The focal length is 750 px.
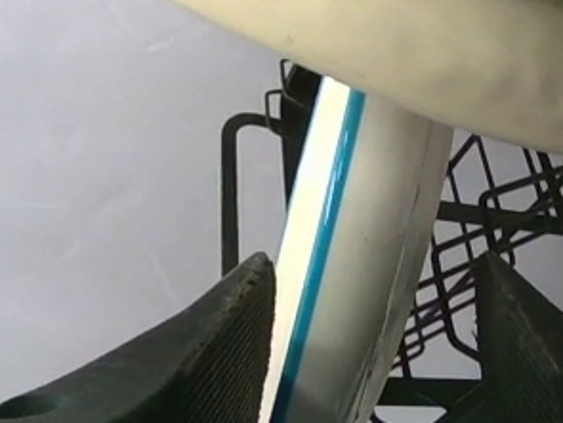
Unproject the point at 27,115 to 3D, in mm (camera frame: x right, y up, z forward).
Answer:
(-132, 51, 413)

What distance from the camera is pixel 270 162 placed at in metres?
0.446

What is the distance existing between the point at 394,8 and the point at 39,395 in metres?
0.056

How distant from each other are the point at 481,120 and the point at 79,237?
39.1 centimetres

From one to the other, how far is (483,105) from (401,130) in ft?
0.096

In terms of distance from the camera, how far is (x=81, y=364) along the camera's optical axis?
0.492 m

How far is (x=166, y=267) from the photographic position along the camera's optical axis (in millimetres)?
468

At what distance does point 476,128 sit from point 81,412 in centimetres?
5.3

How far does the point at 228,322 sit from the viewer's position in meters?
0.107

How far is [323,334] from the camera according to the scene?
126mm

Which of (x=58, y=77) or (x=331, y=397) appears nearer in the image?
(x=331, y=397)

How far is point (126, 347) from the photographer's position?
10.1 cm

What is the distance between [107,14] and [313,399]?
310 millimetres

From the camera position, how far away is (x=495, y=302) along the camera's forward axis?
0.382 ft

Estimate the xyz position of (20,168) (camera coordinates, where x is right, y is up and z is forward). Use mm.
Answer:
(-140, 24, 427)

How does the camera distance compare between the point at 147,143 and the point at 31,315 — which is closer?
the point at 147,143

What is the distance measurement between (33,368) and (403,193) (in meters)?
0.419

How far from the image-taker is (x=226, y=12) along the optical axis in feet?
0.251

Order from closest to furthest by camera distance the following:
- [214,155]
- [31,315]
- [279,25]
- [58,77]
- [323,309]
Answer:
[279,25] → [323,309] → [58,77] → [214,155] → [31,315]

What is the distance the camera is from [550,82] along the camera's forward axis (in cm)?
8.6

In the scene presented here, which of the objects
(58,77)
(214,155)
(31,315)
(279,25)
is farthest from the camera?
(31,315)

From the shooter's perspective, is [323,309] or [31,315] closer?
[323,309]

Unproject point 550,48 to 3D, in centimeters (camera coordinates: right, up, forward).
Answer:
(3.2, 1.9, 8.4)
